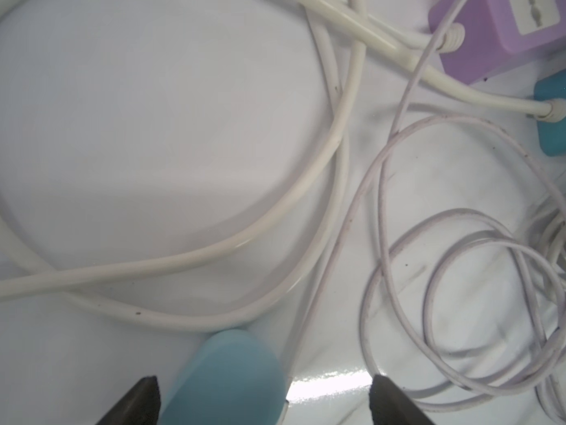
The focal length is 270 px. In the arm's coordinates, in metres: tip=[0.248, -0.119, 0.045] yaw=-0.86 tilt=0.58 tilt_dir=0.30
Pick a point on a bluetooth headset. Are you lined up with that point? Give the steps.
Bluetooth headset: pixel (217, 407)
Where the gripper would land: (262, 386)
Gap right in the image ≈ -0.016 m
Gap up in the image ≈ -0.005 m
Image right, in the arm's axes = (cos(yaw), sin(yaw)) = (cos(-0.86), sin(-0.86)) = (0.652, -0.758)
Image up, in the arm's axes = (-sin(yaw), cos(yaw)) = (0.758, 0.652)
Move = gap right × image right + gap up × image up = -0.016 × (0.652, -0.758) + (-0.005) × (0.758, 0.652) = (-0.014, 0.009) m
New position = tip + move = (0.248, -0.119) + (-0.014, 0.009) = (0.234, -0.110) m
Length of the move = √((-0.014)² + 0.009²) = 0.017 m
Lined up (within 0.02 m)? 0.017 < 0.02, so yes
